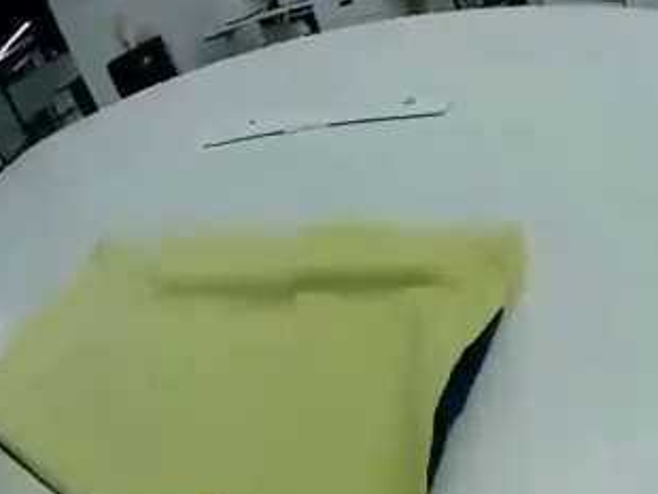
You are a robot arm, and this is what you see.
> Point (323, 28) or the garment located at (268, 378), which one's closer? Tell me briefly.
Going with the garment located at (268, 378).
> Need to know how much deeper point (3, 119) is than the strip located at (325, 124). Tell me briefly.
176.3 inches behind.
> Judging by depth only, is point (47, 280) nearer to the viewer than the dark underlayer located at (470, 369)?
No
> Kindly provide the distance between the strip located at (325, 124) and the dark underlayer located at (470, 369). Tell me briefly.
~13.8 inches
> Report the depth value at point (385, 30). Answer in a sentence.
It's about 33.1 inches away.
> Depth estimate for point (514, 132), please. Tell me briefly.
13.5 inches, roughly.
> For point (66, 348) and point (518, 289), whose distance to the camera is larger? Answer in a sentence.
I think point (66, 348).
